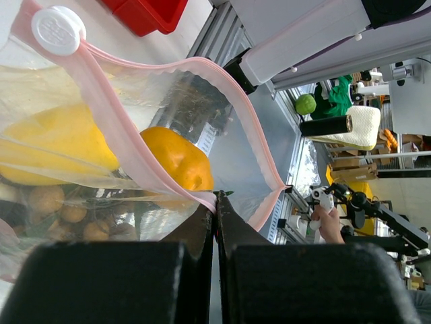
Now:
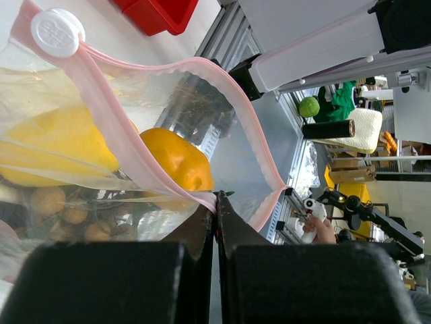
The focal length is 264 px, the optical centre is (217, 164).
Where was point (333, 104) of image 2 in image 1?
[330, 102]
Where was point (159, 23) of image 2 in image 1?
[150, 23]
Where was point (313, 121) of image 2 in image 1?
[310, 119]
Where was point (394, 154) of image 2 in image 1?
[395, 151]
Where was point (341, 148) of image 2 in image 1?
[341, 148]
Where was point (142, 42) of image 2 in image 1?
[133, 43]
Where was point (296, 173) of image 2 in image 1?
[296, 171]
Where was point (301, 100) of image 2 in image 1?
[297, 97]
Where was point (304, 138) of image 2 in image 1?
[302, 136]
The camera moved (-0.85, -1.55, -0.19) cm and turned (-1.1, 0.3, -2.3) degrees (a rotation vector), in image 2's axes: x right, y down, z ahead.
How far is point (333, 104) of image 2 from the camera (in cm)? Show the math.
In image 1: (330, 102)
Lens distortion: small
Without the rotation = (330, 102) rotated by (1.1, -0.3, 2.3) degrees = (331, 101)
Parallax in y = 101 - 104 = -3 px, too small to triangulate
Depth ≈ 134.2 cm
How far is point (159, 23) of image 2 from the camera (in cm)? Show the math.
In image 1: (150, 23)
Lens distortion: small
Without the rotation = (150, 23) rotated by (1.1, -0.3, 2.3) degrees = (154, 14)
Parallax in y = 14 - 23 = -9 px, too small to triangulate
Depth ≈ 41.9 cm
